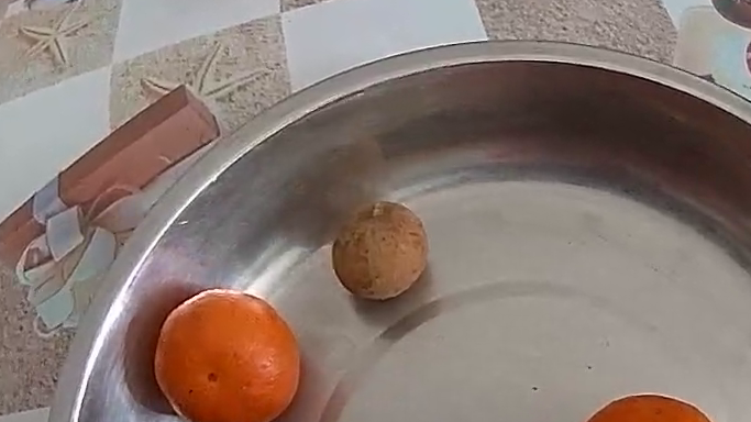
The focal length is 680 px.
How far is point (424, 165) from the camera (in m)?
0.190
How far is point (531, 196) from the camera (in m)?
0.191
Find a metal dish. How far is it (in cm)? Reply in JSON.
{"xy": [627, 230], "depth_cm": 18.6}
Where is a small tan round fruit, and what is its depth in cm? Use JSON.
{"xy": [382, 244], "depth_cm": 16.8}
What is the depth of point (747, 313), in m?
0.174
